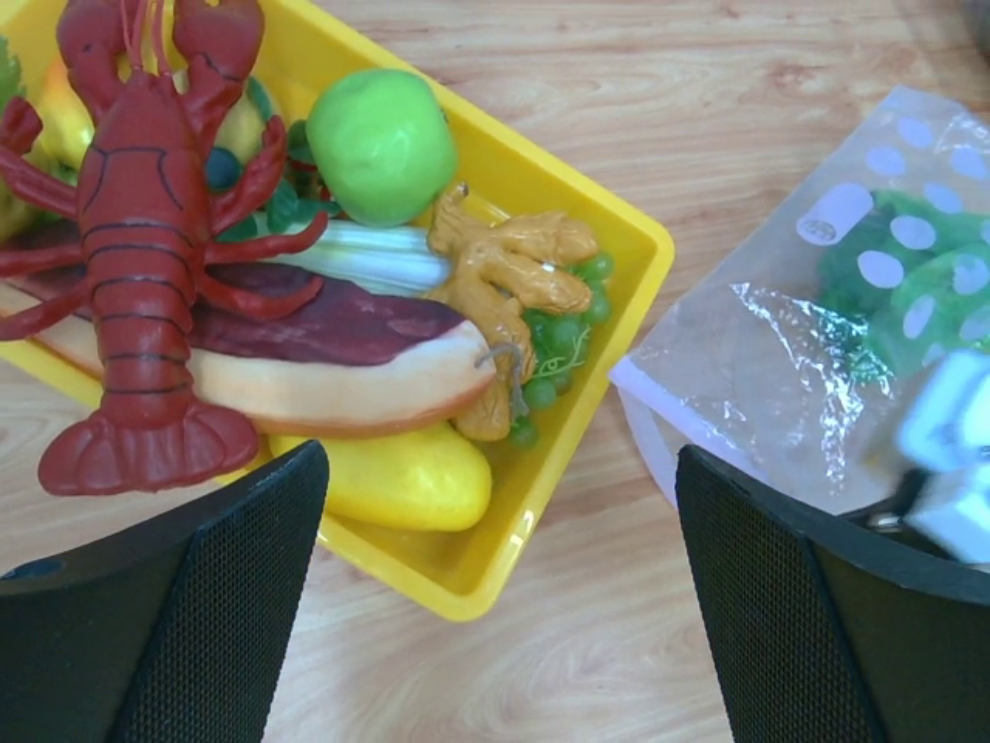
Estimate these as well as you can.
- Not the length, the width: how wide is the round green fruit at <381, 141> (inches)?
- ~2.9 inches.
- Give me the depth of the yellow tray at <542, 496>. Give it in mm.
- ~305 millimeters.
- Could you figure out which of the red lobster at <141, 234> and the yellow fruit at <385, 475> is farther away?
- The yellow fruit.
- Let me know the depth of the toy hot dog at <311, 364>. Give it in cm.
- ~27.5 centimeters.
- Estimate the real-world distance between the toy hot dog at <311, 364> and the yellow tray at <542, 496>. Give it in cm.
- ~12.9 centimeters.
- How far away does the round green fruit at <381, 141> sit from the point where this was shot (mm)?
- ~295 millimeters.
